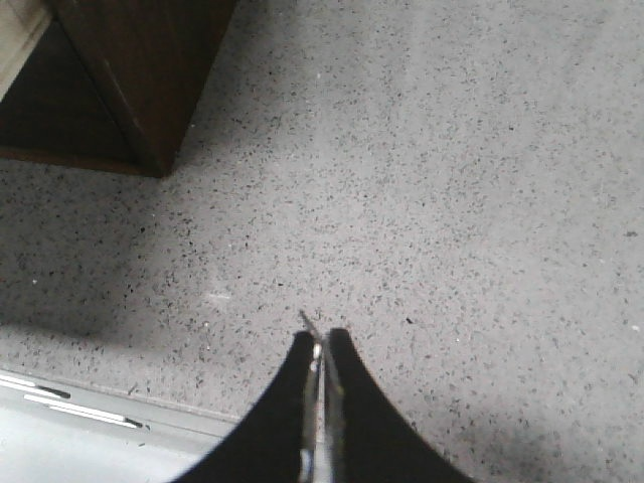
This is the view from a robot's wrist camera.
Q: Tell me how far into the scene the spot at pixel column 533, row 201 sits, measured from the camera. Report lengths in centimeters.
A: 29.6 cm or so.
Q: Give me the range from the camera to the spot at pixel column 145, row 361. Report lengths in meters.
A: Looks like 0.256 m.
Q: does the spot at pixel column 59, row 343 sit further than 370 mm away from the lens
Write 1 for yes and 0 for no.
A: 0
